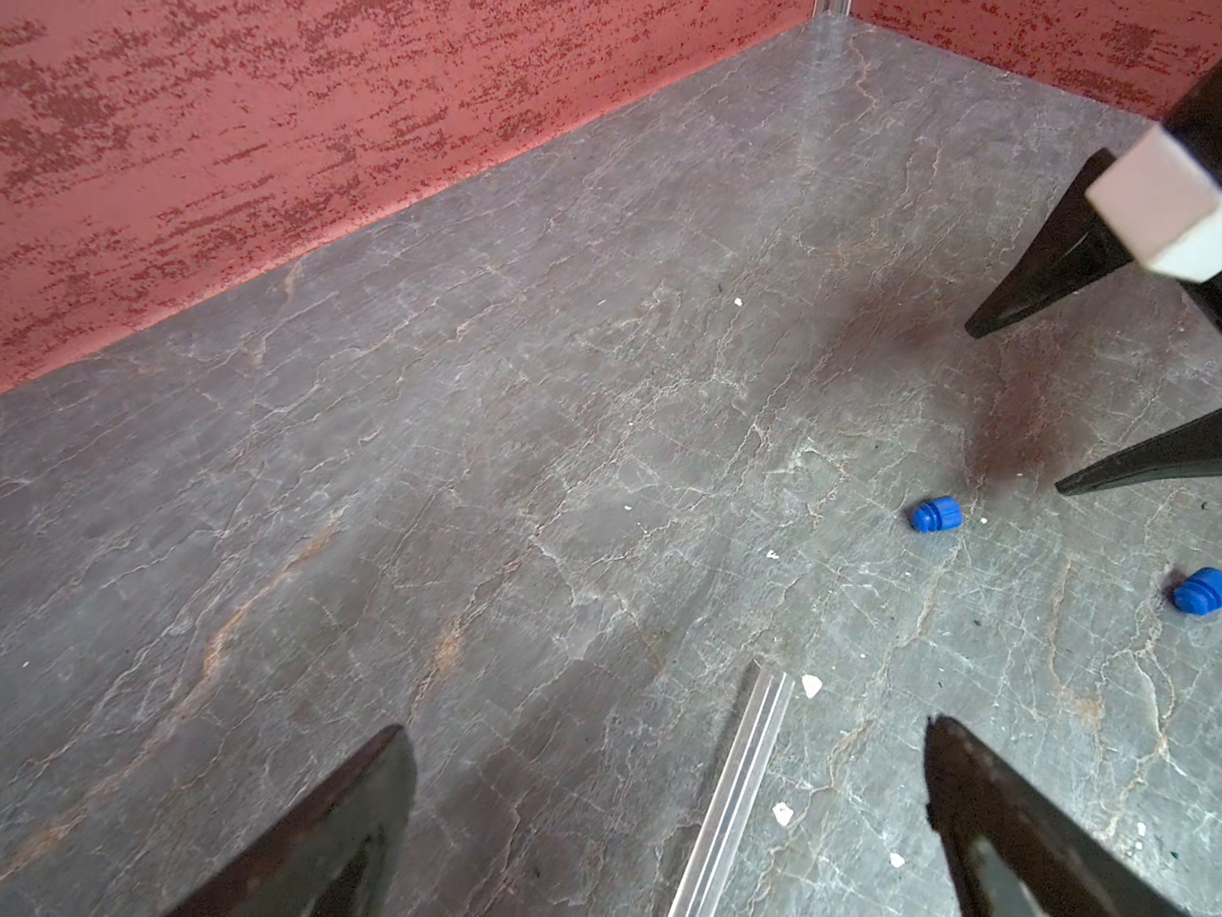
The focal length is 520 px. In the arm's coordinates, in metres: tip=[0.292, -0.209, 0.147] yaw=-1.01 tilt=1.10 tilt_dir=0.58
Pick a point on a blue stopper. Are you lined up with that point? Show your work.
Blue stopper: pixel (1211, 587)
Going straight down, the gripper lands at: (685, 809)
Offset right in the image ≈ 0.240 m
Offset up in the image ≈ 0.076 m
Image right, in the arm's axes = (cos(yaw), sin(yaw)) = (cos(-1.01), sin(-1.01)) = (0.532, -0.847)
Image up, in the arm's axes = (-sin(yaw), cos(yaw)) = (0.847, 0.532)
Move = offset right × image right + offset up × image up = 0.240 × (0.532, -0.847) + 0.076 × (0.847, 0.532) = (0.192, -0.163) m
Goal = tip + move = (0.292, -0.209) + (0.192, -0.163) = (0.484, -0.372) m
Distance to move = √(0.192² + (-0.163)²) = 0.252 m
Lined up (within 0.02 m)? 0.252 ≥ 0.02, so no
